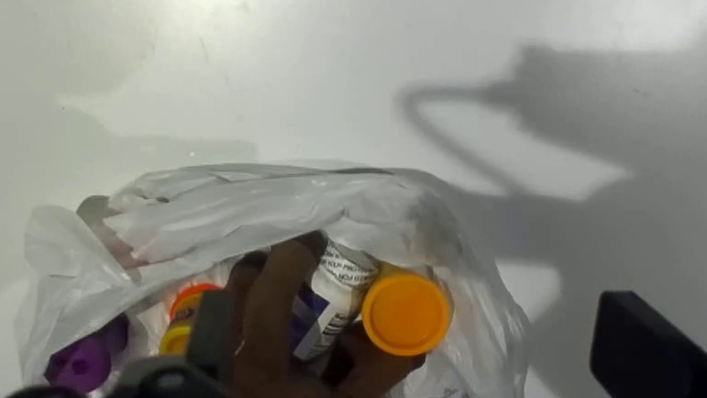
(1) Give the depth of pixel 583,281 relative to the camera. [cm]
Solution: 44.7 cm
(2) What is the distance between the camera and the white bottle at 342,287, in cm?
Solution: 40.3 cm
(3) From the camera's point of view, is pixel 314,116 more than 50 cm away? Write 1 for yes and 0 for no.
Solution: 0
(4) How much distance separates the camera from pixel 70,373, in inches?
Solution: 15.8 in
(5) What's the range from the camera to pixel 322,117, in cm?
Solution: 42.2 cm
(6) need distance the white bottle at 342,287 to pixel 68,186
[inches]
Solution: 7.8 in
